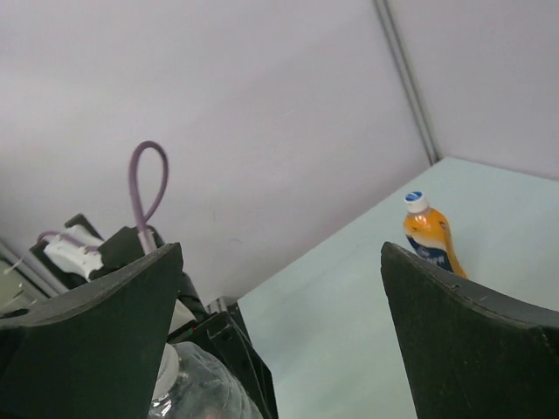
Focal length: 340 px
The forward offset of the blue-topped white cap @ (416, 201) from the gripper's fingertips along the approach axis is 23.6 centimeters.
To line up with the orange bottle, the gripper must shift right.
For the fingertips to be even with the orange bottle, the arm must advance 21.3 centimeters.
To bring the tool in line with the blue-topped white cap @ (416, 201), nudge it right.
